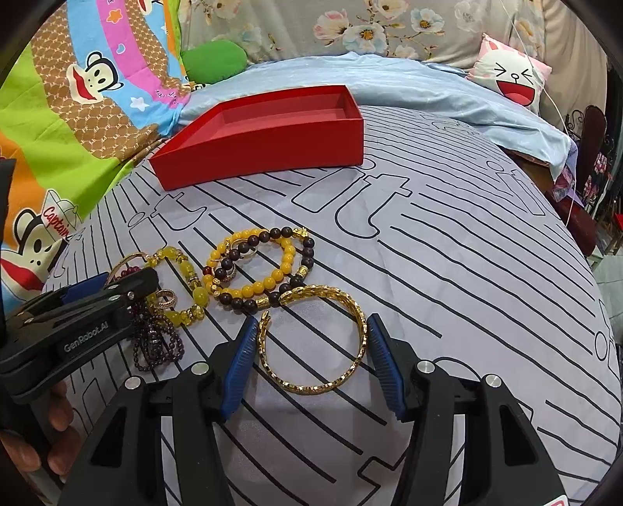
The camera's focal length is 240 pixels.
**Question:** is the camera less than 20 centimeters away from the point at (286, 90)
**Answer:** No

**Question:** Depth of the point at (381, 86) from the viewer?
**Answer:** 41.7 centimeters

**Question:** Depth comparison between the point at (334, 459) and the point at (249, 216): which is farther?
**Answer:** The point at (249, 216)

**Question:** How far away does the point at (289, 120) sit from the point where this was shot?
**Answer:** 35.1 centimeters

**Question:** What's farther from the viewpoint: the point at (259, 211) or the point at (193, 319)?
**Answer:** The point at (259, 211)

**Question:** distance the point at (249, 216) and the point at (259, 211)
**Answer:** 0.9 centimeters

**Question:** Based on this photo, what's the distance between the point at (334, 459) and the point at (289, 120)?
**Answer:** 42.4 centimeters

